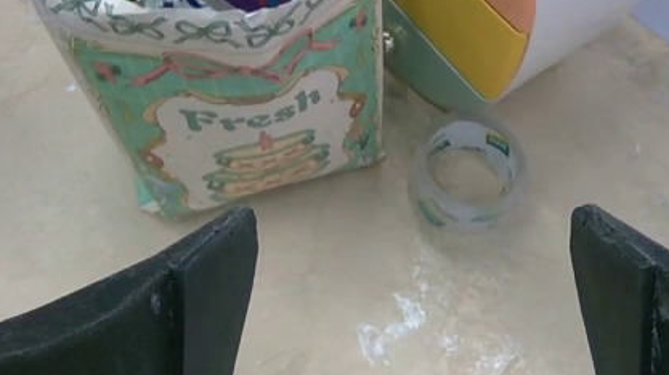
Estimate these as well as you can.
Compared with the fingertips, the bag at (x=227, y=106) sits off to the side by 10.9 centimetres left.
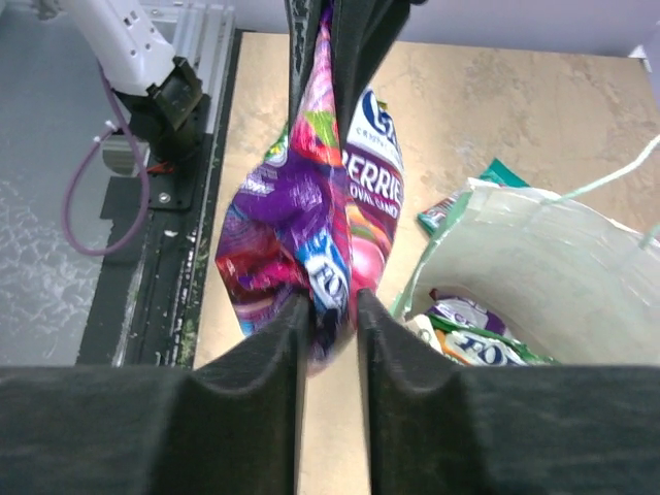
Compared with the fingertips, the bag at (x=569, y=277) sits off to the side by 21.5 centimetres right.
